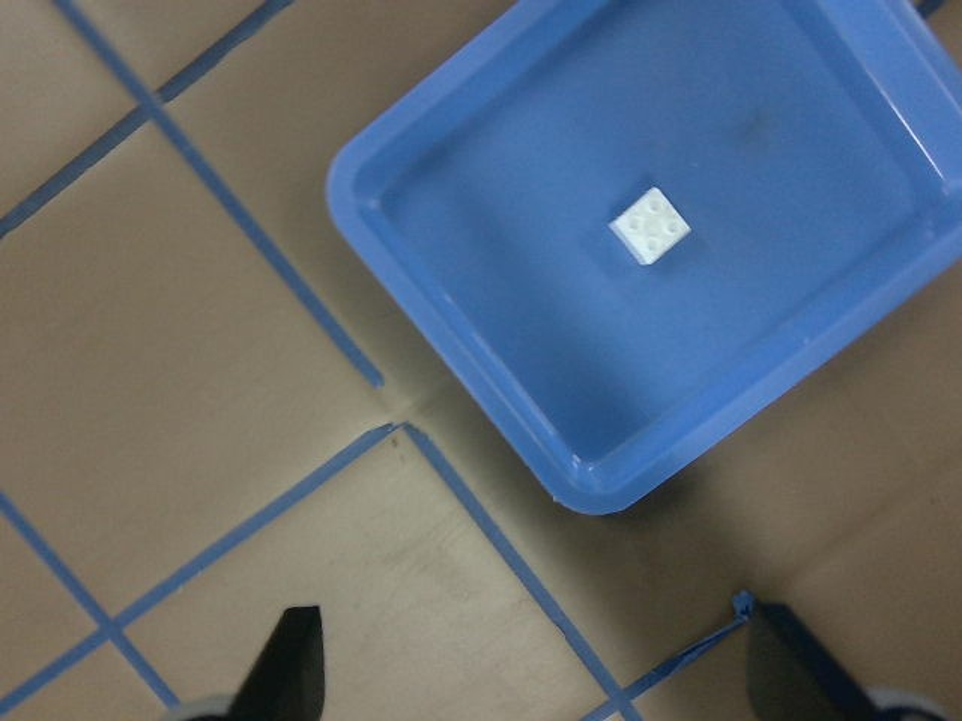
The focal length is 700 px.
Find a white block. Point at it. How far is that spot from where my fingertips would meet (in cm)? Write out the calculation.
Where the fingertips would meet: pixel (539, 613), depth: about 16.0 cm
White block: pixel (650, 226), depth: about 41.2 cm
Forward = object depth - fingertip depth = 41.2 - 16.0 = 25.2 cm
Right of the fingertips: about 8.5 cm
Down from the fingertips: about -13.9 cm
Straight-line distance = sqrt(forward^2 + right^2 + down^2) = sqrt(25.2^2 + 8.5^2 + (-13.9)^2) = 30.0 cm
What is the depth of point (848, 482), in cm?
45.1
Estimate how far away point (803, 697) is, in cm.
12.0
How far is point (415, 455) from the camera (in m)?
0.447
